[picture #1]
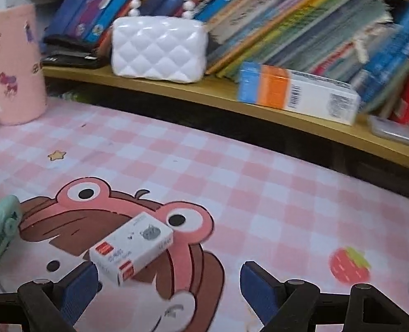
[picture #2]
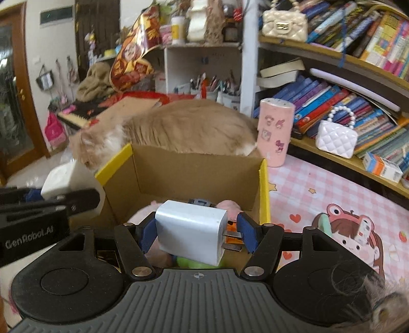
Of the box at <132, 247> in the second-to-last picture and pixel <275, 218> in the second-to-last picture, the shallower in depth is the box at <132, 247> in the second-to-last picture.
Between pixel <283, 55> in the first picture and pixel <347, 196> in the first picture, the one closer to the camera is pixel <347, 196> in the first picture.
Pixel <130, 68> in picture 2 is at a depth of 732 mm.
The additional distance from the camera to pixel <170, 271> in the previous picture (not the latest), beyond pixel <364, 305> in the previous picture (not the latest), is 125 mm.
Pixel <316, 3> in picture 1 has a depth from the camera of 328 mm.
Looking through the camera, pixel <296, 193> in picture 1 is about 288 mm away.
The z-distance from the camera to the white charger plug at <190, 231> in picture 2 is 114 mm.
